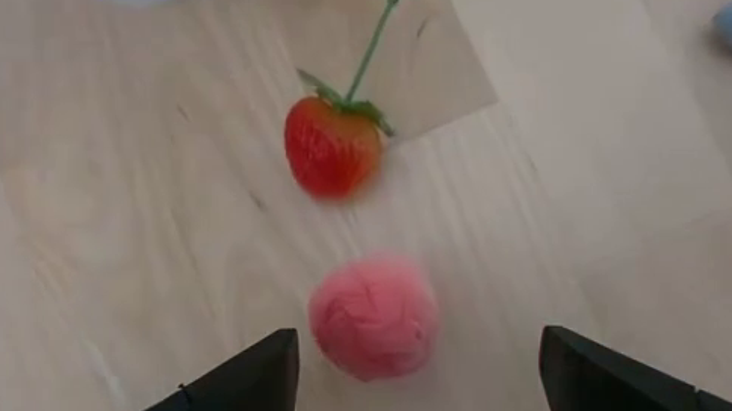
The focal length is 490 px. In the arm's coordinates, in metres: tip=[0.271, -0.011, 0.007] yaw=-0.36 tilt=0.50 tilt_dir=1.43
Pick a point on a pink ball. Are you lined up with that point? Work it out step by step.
Pink ball: at (372, 315)
Going straight down, the gripper lands at: (418, 346)
Error right in the image ≈ -0.010 m
Error up in the image ≈ 0.007 m
Image right, in the arm's axes = (cos(yaw), sin(yaw)) = (cos(-0.36), sin(-0.36)) = (0.936, -0.352)
Image up, in the arm's axes = (-sin(yaw), cos(yaw)) = (0.352, 0.936)
Move = error right * image right + error up * image up = -0.010 * (0.936, -0.352) + 0.007 * (0.352, 0.936) = (-0.007, 0.010) m
Goal = tip + move = (0.271, -0.011) + (-0.007, 0.010) = (0.264, -0.001) m
Distance to move = sqrt((-0.007)^2 + 0.010^2) = 0.012 m
Lined up (within 0.02 m)? 0.012 < 0.02, so yes
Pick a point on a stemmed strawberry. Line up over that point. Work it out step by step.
Stemmed strawberry: at (333, 144)
Going straight down, the gripper lands at: (418, 346)
Error right in the image ≈ -0.020 m
Error up in the image ≈ 0.047 m
Image right, in the arm's axes = (cos(yaw), sin(yaw)) = (cos(-0.36), sin(-0.36)) = (0.936, -0.352)
Image up, in the arm's axes = (-sin(yaw), cos(yaw)) = (0.352, 0.936)
Move = error right * image right + error up * image up = -0.020 * (0.936, -0.352) + 0.047 * (0.352, 0.936) = (-0.002, 0.051) m
Goal = tip + move = (0.271, -0.011) + (-0.002, 0.051) = (0.269, 0.040) m
Distance to move = sqrt((-0.002)^2 + 0.051^2) = 0.051 m
Already lined up (within 0.02 m)? 0.051 >= 0.02, so no
